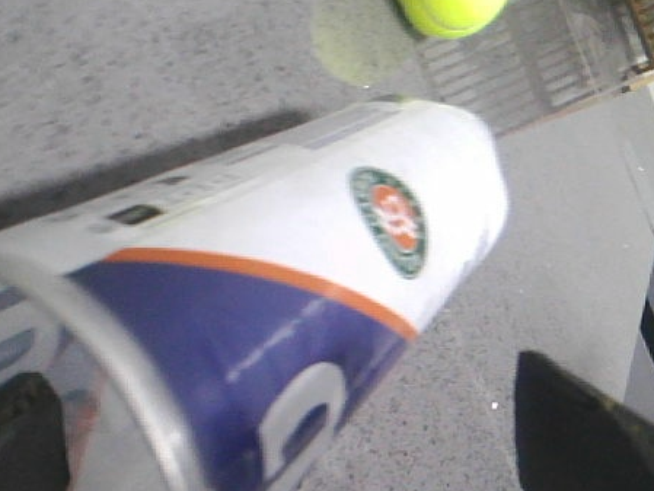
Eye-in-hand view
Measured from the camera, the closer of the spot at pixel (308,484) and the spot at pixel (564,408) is the spot at pixel (564,408).
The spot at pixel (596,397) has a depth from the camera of 94mm.
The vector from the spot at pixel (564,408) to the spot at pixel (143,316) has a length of 59mm.
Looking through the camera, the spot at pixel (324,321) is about 130mm away.
